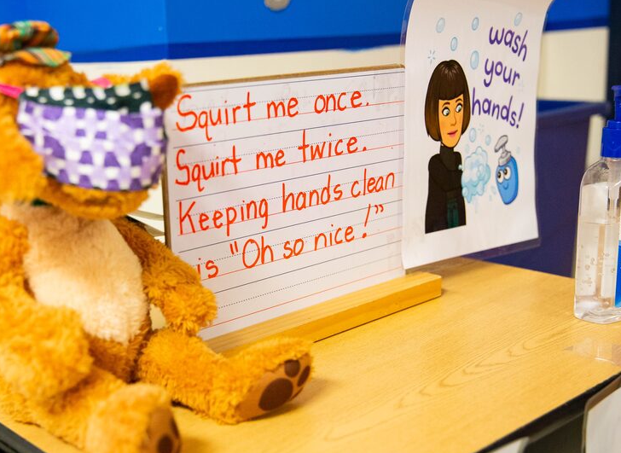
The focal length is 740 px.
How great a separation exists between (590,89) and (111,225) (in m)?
1.52

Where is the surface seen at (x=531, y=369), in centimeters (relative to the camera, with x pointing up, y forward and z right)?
(-16, 84, 25)

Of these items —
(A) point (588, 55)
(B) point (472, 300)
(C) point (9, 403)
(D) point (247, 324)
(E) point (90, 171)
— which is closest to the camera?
(E) point (90, 171)

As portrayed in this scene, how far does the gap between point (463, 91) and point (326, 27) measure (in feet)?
0.75

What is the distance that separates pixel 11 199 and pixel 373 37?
2.53 feet

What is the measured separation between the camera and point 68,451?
659mm

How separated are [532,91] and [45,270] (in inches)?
34.2

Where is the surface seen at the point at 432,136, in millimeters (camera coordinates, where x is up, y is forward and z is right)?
(131, 1077, 177)

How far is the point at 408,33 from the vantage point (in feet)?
3.33

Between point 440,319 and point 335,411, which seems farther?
point 440,319

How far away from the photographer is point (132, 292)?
2.34ft

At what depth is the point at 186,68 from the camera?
95 cm

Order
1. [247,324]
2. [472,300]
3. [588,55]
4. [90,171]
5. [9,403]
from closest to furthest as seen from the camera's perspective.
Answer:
1. [90,171]
2. [9,403]
3. [247,324]
4. [472,300]
5. [588,55]

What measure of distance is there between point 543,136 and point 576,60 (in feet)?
0.95

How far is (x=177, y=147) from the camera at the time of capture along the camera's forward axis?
2.66 feet

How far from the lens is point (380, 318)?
1.01m

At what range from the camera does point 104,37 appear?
0.98 m

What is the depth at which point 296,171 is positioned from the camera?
93 cm

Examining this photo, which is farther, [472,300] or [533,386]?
[472,300]

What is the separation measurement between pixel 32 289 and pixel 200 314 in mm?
169

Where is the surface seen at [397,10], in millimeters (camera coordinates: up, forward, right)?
(357, 1231, 144)

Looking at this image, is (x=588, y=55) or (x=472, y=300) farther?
(x=588, y=55)

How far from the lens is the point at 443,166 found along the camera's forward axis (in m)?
1.10
